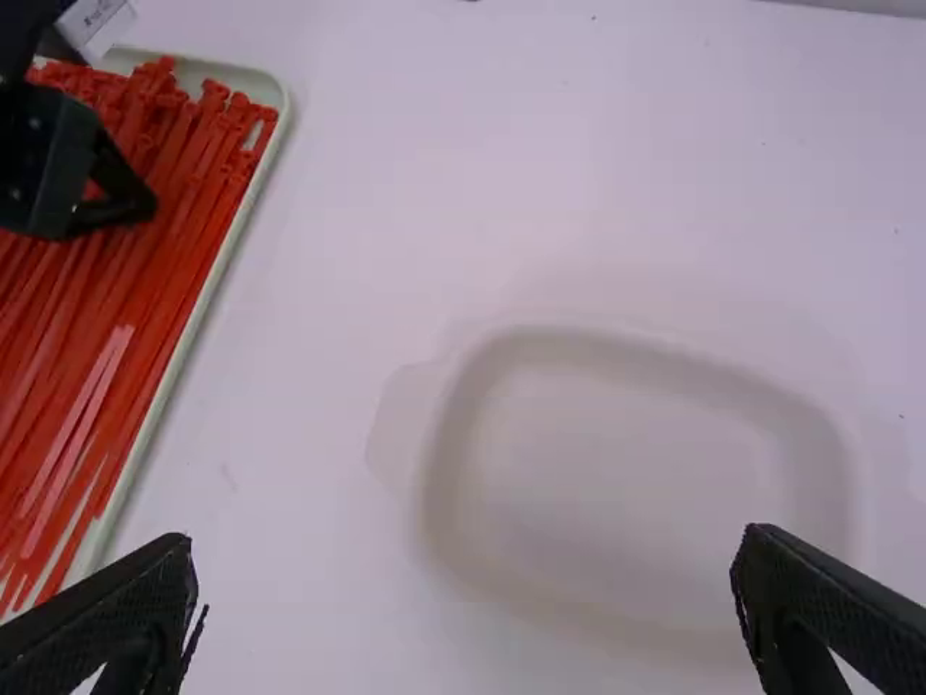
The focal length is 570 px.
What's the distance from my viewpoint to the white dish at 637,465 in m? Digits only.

0.286

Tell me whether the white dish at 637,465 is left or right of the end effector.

right

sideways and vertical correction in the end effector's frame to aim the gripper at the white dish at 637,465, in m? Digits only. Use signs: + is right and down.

[0.085, 0.102]

